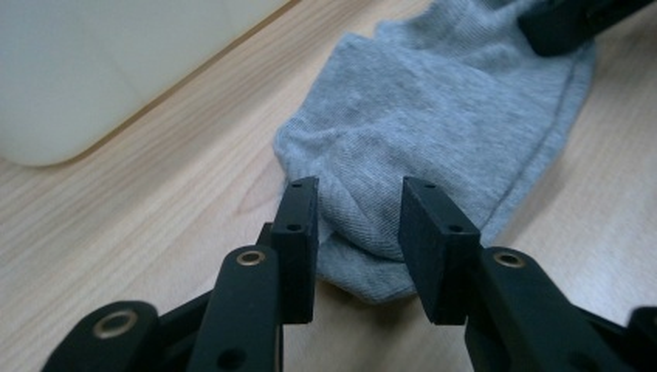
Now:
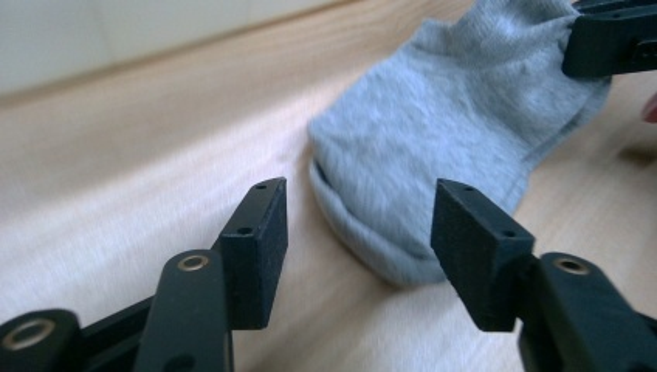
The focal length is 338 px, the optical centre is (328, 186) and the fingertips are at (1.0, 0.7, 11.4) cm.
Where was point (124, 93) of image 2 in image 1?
[157, 123]
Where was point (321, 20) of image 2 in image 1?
[298, 9]
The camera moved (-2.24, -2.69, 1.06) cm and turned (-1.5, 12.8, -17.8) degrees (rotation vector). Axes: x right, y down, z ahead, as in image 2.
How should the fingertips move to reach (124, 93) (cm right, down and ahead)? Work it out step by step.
Match in image 1: (157, 123)
Lens distortion: small
With the camera's turn undone = (157, 123) rotated by (1.5, -12.8, 17.8) degrees = (83, 34)
Parallax in y = 34 − 93 = -59 px
Pixels from centre = 34 − 186 = -152 px
Depth = (focal length × move down − pixels from centre × move ahead) / parallax = (338 × (-2.69) − (-152) × 1.06) / (-59) = (-909.22 − (-161.12)) / (-59) = -748.1 / (-59) = 12.7 cm
Right of the camera = (x − centre x) × depth / focal length = (124 − 328) × 12.7 / 338 = -7.7 cm
Down from the camera = (y − centre y) × depth / focal length = (93 − 186) × 12.7 / 338 = -3.5 cm
From the fingertips = (right, down, depth) − fingertips = (-7.7, -3.5, 12.7) − (1.0, 0.7, 11.4) = (-8.7, -4.2, 1.3) cm
Would the fingertips close on that exact spot? no
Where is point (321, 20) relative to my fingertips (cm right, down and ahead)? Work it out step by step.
Match in image 1: (298, 9)
Lens distortion: small
With the camera's turn undone = (298, 9) rotated by (1.5, -12.8, 17.8) degrees = (280, -20)
Parallax in x = 280 − 321 = -41 px
Pixels from centre = 280 − 328 = -48 px
Depth = (focal length × move right − pixels from centre × move ahead) / parallax = (338 × (-2.24) − (-48) × 1.06) / (-41) = (-757.12 − (-50.88)) / (-41) = -706.24 / (-41) = 17.2 cm
Right of the camera = (x − centre x) × depth / focal length = (321 − 328) × 17.2 / 338 = -0.4 cm
Down from the camera = (y − centre y) × depth / focal length = (20 − 186) × 17.2 / 338 = -8.4 cm
From the fingertips = (right, down, depth) − fingertips = (-0.4, -8.4, 17.2) − (1.0, 0.7, 11.4) = (-1.4, -9.1, 5.8) cm
Would the fingertips close on that exact spot? no
